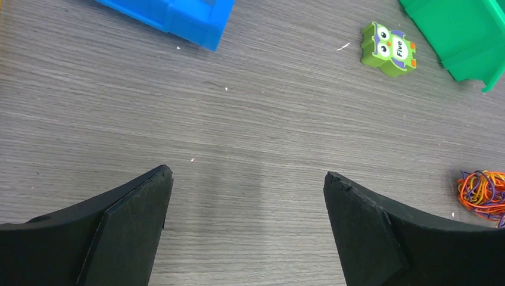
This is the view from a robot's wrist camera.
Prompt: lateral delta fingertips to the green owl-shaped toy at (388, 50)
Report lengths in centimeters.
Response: Roughly 16.4 cm to the right for the green owl-shaped toy at (388, 50).

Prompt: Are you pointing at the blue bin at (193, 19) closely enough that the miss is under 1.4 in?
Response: no

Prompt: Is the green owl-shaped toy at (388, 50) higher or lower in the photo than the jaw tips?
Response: In the photo, the green owl-shaped toy at (388, 50) appears higher than the jaw tips.

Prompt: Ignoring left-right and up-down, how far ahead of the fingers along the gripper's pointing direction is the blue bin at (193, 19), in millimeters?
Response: That'd be 105 mm.

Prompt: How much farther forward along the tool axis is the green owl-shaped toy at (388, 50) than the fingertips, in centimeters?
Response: Approximately 19.5 cm.

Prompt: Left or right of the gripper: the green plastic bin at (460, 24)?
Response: I'd say right.

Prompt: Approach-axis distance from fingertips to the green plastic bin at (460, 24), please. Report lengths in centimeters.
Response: Approx. 23.5 cm.

